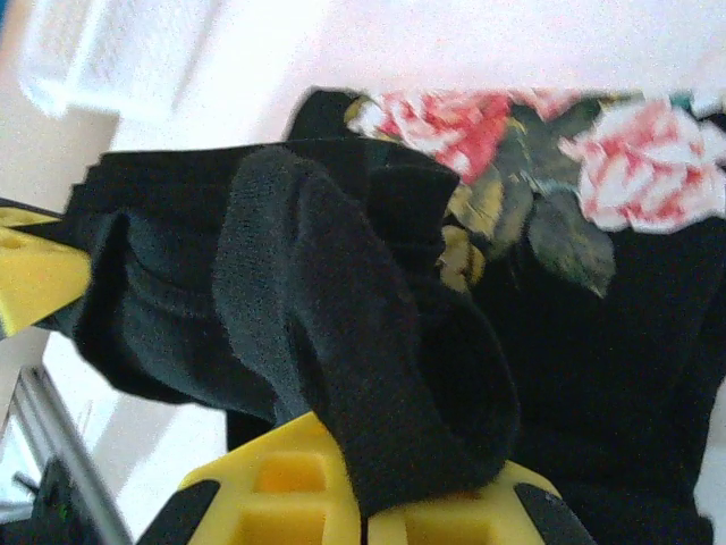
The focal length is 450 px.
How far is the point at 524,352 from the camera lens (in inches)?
7.08

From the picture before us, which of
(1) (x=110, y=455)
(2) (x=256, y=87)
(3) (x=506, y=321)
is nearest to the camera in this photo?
(3) (x=506, y=321)

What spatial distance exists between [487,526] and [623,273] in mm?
139

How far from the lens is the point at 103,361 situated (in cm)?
19.4

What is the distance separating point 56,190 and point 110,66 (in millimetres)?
314

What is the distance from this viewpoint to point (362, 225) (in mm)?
73

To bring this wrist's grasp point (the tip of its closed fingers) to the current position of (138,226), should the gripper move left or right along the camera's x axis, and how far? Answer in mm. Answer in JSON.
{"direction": "left", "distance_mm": 85}

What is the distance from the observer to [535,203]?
0.19 metres

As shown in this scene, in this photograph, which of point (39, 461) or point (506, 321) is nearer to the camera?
point (506, 321)

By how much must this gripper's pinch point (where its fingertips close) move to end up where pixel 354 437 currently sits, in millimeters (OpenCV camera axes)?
(-2, -11, -33)

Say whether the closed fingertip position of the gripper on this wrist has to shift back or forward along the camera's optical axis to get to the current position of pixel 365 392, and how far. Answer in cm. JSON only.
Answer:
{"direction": "back", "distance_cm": 3.2}

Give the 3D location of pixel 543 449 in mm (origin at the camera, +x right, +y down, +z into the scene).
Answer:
(66, 64, 160)

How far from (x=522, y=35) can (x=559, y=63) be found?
0.097ft

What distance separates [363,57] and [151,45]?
0.24m

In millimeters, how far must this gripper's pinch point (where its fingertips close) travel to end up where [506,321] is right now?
112

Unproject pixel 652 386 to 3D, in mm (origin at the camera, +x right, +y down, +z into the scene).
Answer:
(102, 40, 155)

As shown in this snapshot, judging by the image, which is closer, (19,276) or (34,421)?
(19,276)

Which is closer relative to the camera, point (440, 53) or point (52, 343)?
point (440, 53)

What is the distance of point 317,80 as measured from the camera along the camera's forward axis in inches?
13.11

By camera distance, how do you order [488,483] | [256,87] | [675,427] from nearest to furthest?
1. [488,483]
2. [675,427]
3. [256,87]

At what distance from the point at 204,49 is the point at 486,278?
41.4 cm

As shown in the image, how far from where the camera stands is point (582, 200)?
0.18 metres

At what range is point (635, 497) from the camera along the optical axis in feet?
0.48

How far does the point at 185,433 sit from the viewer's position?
362 millimetres

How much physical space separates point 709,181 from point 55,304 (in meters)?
0.25

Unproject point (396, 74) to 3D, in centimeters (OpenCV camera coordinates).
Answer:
(2.3, -12.6, 28.3)

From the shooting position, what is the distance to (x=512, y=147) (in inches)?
7.90
